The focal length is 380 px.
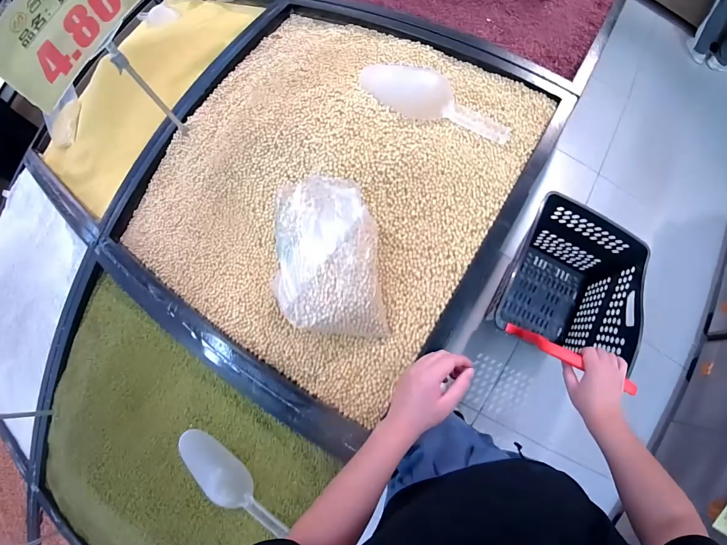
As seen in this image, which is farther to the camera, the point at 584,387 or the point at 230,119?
the point at 230,119

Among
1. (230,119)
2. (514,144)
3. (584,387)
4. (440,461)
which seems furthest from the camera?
(230,119)

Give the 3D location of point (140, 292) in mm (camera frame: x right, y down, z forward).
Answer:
(-465, 32, 688)

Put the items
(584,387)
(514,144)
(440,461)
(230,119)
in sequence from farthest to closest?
(230,119), (514,144), (440,461), (584,387)

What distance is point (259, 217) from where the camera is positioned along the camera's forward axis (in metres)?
0.689

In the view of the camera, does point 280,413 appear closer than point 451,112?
Yes

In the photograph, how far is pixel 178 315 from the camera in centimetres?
66.7

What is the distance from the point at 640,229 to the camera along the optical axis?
132.0 centimetres

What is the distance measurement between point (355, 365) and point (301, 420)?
0.132 m

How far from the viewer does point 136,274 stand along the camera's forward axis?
2.283 feet

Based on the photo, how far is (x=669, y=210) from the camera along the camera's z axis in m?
1.290

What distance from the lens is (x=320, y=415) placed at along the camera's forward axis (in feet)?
1.937

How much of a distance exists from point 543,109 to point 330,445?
0.753m

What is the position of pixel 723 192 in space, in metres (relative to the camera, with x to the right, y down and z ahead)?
(1.681, -0.435, 1.173)

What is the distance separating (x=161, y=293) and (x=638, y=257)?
1.212 meters

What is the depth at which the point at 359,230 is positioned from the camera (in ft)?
1.942

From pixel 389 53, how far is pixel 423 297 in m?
0.540

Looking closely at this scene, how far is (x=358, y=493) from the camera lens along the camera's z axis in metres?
0.408

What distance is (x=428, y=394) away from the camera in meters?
0.484

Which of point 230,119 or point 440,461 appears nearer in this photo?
point 440,461

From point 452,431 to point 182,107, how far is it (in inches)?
36.84

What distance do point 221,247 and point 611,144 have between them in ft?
5.301

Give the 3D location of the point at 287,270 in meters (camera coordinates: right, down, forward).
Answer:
(-0.119, -0.004, 0.588)
